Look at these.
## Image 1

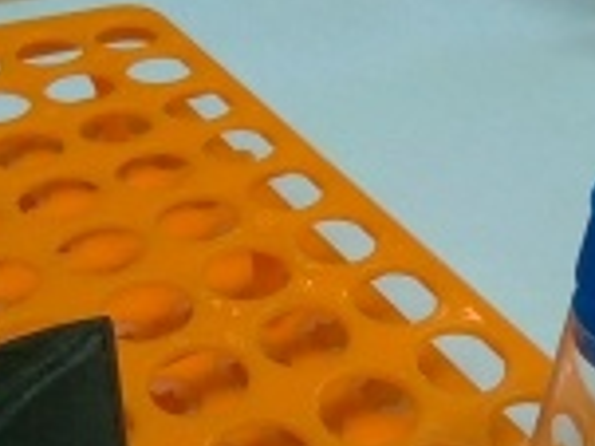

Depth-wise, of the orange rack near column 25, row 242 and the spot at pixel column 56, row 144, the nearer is the orange rack near column 25, row 242.
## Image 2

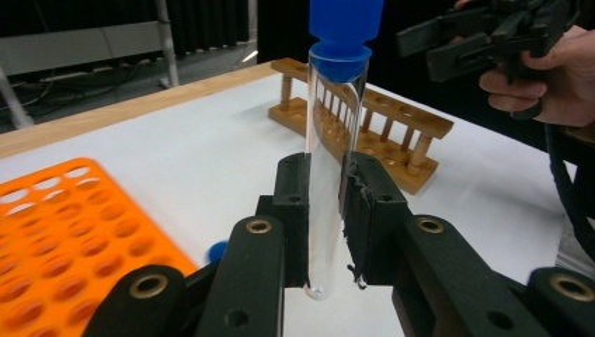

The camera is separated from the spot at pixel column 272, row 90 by 54.4 cm.
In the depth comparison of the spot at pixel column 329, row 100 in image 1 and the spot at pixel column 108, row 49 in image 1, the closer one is the spot at pixel column 108, row 49 in image 1.
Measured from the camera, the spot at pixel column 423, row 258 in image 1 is 19.3 cm away.
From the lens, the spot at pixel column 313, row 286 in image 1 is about 18.4 cm away.
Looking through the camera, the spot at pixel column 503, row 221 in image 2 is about 33.6 cm away.
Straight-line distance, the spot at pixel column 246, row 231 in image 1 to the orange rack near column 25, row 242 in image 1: 4.6 cm.
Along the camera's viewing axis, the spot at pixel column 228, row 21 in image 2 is 240.4 cm out.
